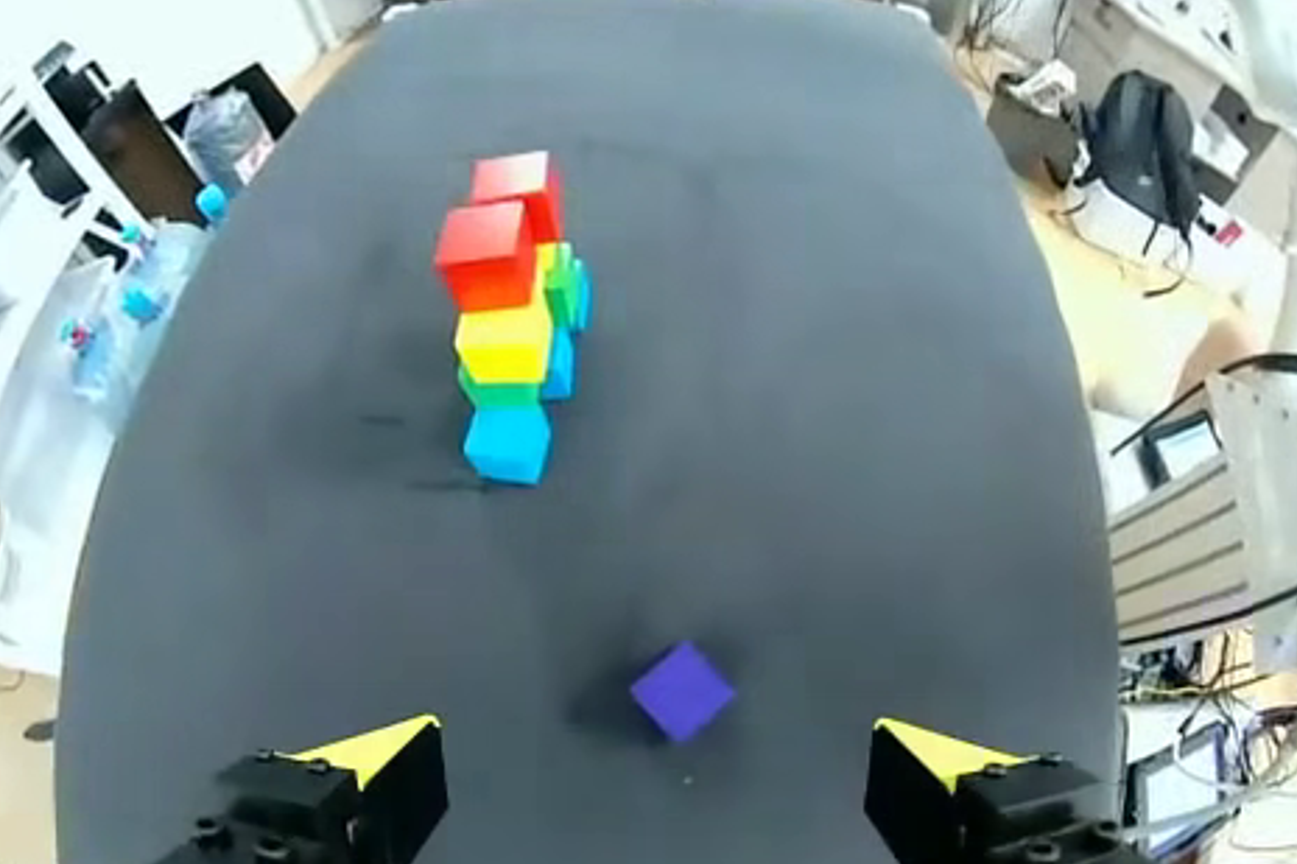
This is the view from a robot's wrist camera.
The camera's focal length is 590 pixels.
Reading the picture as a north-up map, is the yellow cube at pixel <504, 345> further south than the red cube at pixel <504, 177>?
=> Yes
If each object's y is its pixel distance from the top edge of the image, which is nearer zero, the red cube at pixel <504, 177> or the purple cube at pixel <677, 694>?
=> The red cube
